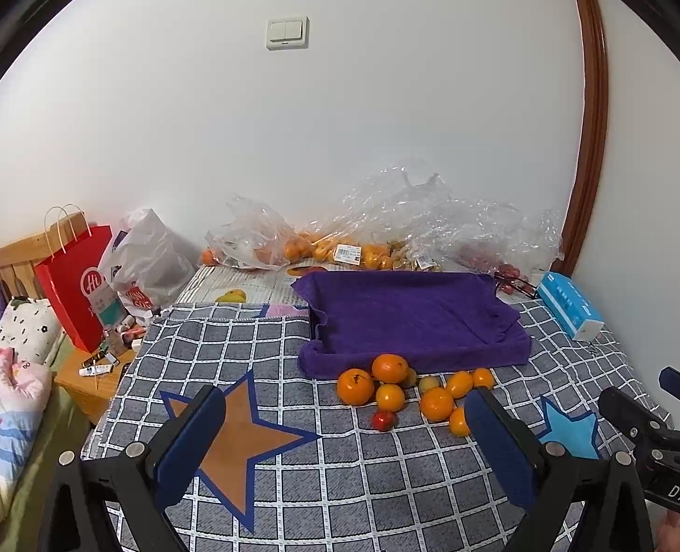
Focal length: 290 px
The camera depth at the white wall at (397, 122) is 0.553 meters.
The 3D distance between point (196, 437) and the white wall at (397, 122) comes to 0.640 meters.
The distance between the lens and point (161, 170) is 0.576 meters.
Compared with point (196, 437), point (213, 523) is farther from the lens by 0.093 meters.
The range offset of point (187, 258) beyond point (136, 422) is 0.452 meters.
